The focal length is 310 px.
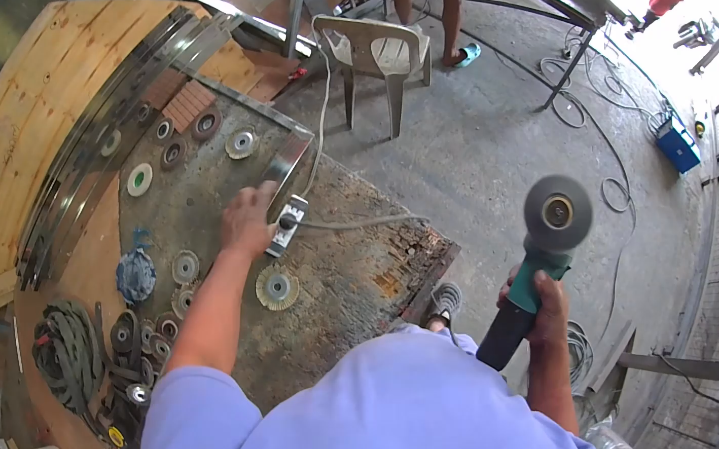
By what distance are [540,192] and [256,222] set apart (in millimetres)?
440

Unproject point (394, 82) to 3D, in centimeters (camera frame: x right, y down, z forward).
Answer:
(14.6, -57.7, 117.0)

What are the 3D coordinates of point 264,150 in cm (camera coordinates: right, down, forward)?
(-21.8, -17.7, 69.4)

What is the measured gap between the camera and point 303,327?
59.6 centimetres

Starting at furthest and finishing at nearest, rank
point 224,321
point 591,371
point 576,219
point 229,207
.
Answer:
point 591,371 > point 229,207 > point 224,321 > point 576,219

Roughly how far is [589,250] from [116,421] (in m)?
2.036

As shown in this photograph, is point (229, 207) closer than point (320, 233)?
Yes

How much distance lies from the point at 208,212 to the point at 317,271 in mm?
299

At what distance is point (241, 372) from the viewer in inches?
22.85

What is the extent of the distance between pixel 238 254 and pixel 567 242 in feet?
1.500

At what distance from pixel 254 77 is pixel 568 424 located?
70.97 inches

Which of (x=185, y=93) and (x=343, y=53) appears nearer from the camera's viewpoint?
(x=185, y=93)

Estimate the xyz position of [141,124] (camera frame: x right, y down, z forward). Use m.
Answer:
(-0.658, -0.332, 0.758)

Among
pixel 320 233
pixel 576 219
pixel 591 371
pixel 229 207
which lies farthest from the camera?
pixel 591 371

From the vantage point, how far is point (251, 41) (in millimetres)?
1407

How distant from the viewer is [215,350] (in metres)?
0.324

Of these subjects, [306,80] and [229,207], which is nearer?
[229,207]

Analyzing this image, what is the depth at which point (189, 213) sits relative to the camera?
2.226 ft

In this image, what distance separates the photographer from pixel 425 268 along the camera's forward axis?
61.1cm

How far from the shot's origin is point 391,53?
1211 millimetres

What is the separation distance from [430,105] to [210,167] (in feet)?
4.038

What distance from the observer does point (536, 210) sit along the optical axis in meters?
0.327

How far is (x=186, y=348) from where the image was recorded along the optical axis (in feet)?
1.005
